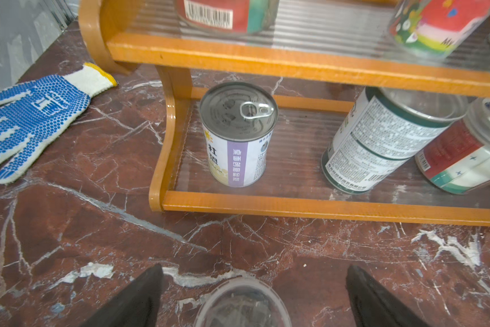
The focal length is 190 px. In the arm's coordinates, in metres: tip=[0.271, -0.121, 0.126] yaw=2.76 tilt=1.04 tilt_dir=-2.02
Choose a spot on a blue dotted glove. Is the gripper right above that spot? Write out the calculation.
Blue dotted glove: at (43, 104)
Going straight down, the gripper lands at: (245, 282)
Gap right in the image ≈ -0.295 m
Gap up in the image ≈ 0.215 m
Image right, in the arm's axes = (cos(yaw), sin(yaw)) = (cos(2.76), sin(2.76)) = (-0.928, 0.372)
Image up, in the arm's axes = (-sin(yaw), cos(yaw)) = (-0.372, -0.928)
Move = gap right · image right + gap up · image up = -0.295 · (-0.928, 0.372) + 0.215 · (-0.372, -0.928) = (0.194, -0.309) m
Target = tip + move = (0.271, -0.121) + (0.194, -0.309) = (0.465, -0.430) m
Length of the move = √(0.194² + (-0.309)²) = 0.365 m
Lined up (within 0.02 m)? 0.365 ≥ 0.02, so no
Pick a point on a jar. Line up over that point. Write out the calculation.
Jar: at (239, 17)
Going straight down, the gripper lands at: (245, 282)
Gap right in the image ≈ -0.013 m
Gap up in the image ≈ 0.140 m
Image right, in the arm's axes = (cos(yaw), sin(yaw)) = (cos(2.76), sin(2.76)) = (-0.928, 0.372)
Image up, in the arm's axes = (-sin(yaw), cos(yaw)) = (-0.372, -0.928)
Move = gap right · image right + gap up · image up = -0.013 · (-0.928, 0.372) + 0.140 · (-0.372, -0.928) = (-0.040, -0.135) m
Target = tip + move = (0.271, -0.121) + (-0.040, -0.135) = (0.231, -0.256) m
Length of the move = √((-0.040)² + (-0.135)²) = 0.141 m
Already lined up (within 0.02 m)? 0.141 ≥ 0.02, so no
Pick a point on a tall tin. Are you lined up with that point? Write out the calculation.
Tall tin: at (237, 107)
Going straight down, the gripper lands at: (245, 282)
Gap right in the image ≈ -0.012 m
Gap up in the image ≈ 0.136 m
Image right, in the arm's axes = (cos(yaw), sin(yaw)) = (cos(2.76), sin(2.76)) = (-0.928, 0.372)
Image up, in the arm's axes = (-sin(yaw), cos(yaw)) = (-0.372, -0.928)
Move = gap right · image right + gap up · image up = -0.012 · (-0.928, 0.372) + 0.136 · (-0.372, -0.928) = (-0.039, -0.131) m
Target = tip + move = (0.271, -0.121) + (-0.039, -0.131) = (0.232, -0.252) m
Length of the move = √((-0.039)² + (-0.131)²) = 0.137 m
Lined up (within 0.02 m)? 0.137 ≥ 0.02, so no
